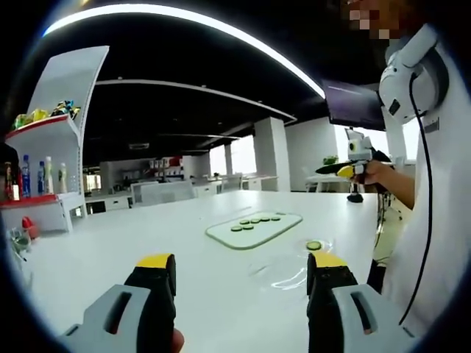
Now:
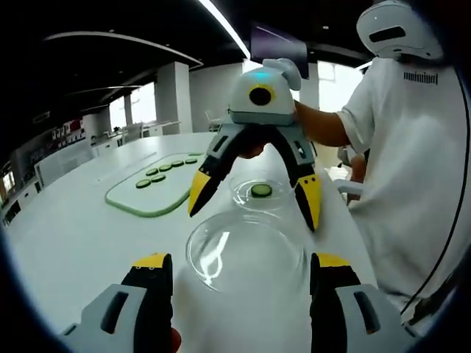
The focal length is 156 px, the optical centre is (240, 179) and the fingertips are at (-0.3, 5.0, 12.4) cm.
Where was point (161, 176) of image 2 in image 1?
[251, 226]
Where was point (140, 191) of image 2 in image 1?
[233, 233]
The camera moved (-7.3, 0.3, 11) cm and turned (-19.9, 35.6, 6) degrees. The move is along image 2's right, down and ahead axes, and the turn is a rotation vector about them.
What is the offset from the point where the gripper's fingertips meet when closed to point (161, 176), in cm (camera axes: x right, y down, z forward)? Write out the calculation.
In image 1: (251, 226)
Lens distortion: too large to triangulate
Depth ≈ 30.0 cm
Right of the camera ≈ -16.7 cm
Down from the camera ≈ -0.6 cm
From the fingertips = (right, down, depth) - fingertips = (-16.7, -0.6, 30.0) - (-0.3, 5.0, 12.4) = (-16.4, -5.6, 17.6) cm
Between the fingers? no
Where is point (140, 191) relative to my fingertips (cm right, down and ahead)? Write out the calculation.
In image 1: (233, 233)
Lens distortion: too large to triangulate
Depth ≈ 24.5 cm
Right of the camera ≈ -18.5 cm
Down from the camera ≈ 2.3 cm
From the fingertips = (right, down, depth) - fingertips = (-18.5, 2.3, 24.5) - (-0.3, 5.0, 12.4) = (-18.2, -2.7, 12.1) cm
Between the fingers? no
